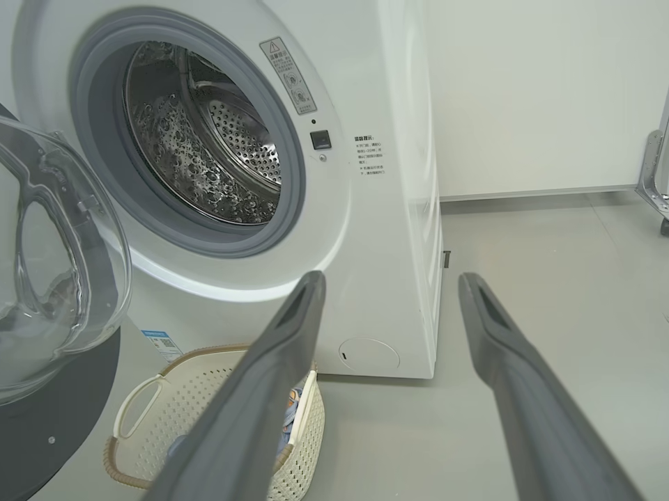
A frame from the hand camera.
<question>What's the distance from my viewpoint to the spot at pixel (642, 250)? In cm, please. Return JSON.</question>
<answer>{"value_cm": 74.1}</answer>
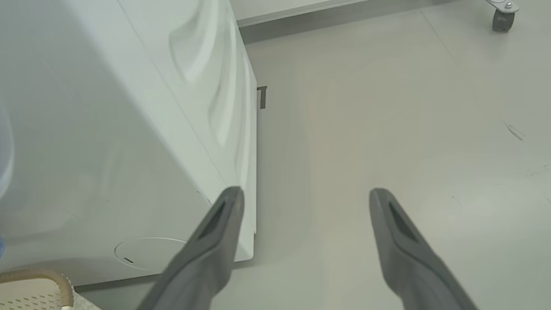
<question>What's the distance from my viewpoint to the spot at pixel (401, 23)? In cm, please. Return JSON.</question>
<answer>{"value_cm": 81.7}</answer>
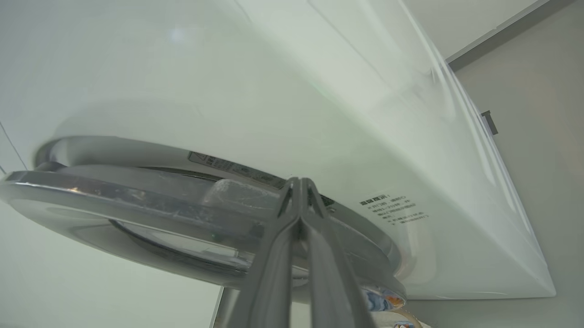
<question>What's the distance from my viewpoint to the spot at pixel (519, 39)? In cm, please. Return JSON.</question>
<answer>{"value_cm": 59.0}</answer>
